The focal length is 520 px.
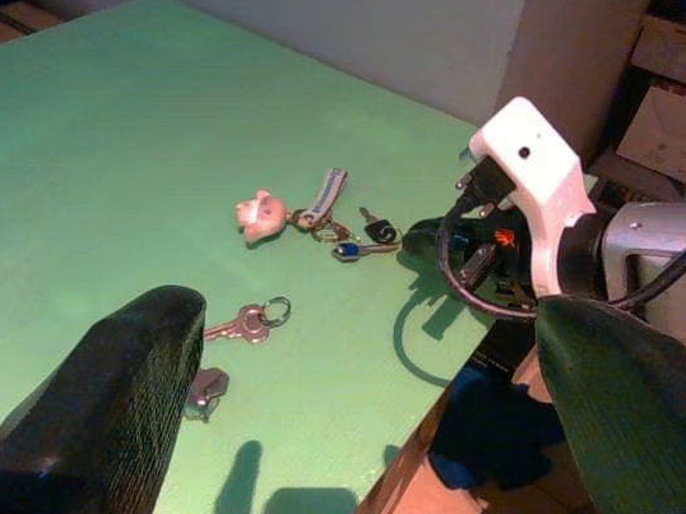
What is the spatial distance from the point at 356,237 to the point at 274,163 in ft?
0.361

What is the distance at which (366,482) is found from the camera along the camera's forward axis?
277 mm

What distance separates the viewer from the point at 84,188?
41.6 cm

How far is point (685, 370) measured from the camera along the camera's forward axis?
69 mm

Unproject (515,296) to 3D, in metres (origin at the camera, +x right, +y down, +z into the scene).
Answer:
(0.105, 0.025, 0.317)

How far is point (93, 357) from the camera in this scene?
0.066 meters

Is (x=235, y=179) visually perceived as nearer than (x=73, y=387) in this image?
No

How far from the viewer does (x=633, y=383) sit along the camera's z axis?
7.2 centimetres

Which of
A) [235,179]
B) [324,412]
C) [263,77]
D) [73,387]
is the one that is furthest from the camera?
[263,77]

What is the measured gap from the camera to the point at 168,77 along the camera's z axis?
1.767ft

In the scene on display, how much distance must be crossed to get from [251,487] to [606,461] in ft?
0.752

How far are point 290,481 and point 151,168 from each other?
0.288 m

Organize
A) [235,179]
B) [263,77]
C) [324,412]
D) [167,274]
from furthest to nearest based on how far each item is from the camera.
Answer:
[263,77] → [235,179] → [167,274] → [324,412]

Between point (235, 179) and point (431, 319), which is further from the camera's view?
point (235, 179)

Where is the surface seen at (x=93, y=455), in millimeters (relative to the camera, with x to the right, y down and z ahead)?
(-28, 23, 57)

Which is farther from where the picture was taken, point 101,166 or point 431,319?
point 101,166

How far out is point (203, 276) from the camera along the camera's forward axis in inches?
14.20

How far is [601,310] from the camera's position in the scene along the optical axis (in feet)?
0.288

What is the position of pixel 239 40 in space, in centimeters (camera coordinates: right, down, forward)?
(-12.1, -25.1, 59.9)

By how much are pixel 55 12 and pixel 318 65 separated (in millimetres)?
581

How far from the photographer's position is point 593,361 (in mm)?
83

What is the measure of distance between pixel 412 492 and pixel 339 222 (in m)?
0.551

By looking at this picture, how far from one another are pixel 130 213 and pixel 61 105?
185 millimetres
